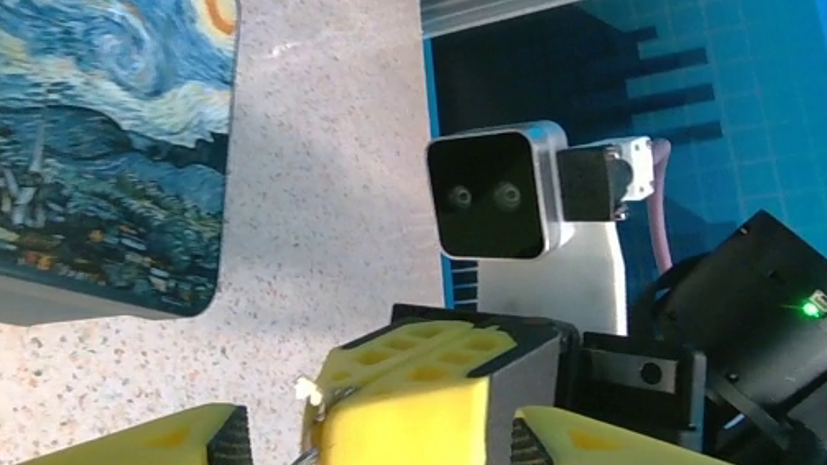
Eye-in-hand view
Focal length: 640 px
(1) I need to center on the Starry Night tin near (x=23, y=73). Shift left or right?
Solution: I'm going with left.
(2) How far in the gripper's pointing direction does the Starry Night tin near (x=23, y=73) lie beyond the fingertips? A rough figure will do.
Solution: The Starry Night tin near (x=23, y=73): 0.08 m.
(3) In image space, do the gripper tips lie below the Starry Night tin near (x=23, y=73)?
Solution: Yes.
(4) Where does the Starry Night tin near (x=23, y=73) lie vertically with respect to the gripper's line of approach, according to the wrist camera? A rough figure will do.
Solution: I'd say 0.03 m up.
